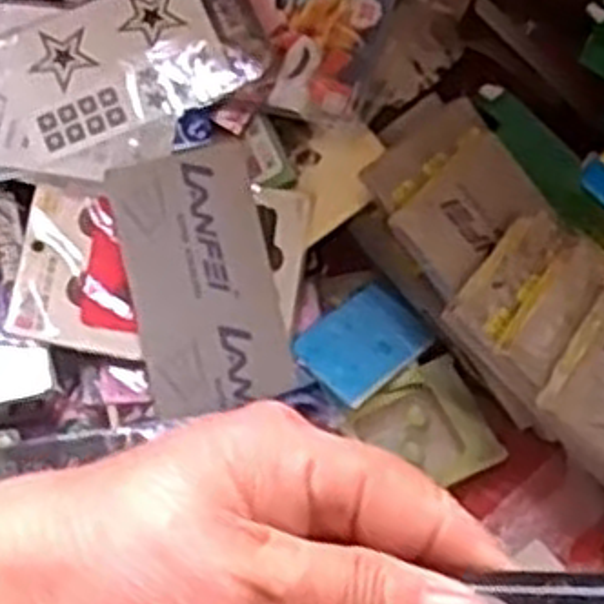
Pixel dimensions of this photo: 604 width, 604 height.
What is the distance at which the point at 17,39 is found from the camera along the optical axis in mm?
800

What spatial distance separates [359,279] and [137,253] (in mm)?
164

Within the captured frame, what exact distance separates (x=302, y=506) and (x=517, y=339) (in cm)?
47.8

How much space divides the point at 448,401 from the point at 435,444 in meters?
0.030

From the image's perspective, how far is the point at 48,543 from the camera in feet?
0.829

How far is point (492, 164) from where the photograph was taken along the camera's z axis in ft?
2.489

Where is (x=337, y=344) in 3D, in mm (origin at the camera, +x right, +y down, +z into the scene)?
(22, 28, 787)

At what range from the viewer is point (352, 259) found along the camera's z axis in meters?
0.818

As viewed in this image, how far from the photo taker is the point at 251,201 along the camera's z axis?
77.0cm

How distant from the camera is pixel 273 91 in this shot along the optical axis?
2.591 feet

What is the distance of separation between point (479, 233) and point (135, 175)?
213 millimetres

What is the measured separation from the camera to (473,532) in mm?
277

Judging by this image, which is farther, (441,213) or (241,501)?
(441,213)

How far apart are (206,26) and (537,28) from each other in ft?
0.880

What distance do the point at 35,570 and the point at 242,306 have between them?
506 mm

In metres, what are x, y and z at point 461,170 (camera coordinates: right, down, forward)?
(0.097, -0.081, 0.760)

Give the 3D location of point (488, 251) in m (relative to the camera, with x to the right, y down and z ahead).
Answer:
(0.112, -0.030, 0.750)

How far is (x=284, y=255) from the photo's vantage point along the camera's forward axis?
0.783 metres

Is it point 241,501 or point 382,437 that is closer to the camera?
point 241,501

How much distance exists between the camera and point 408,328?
2.685 ft
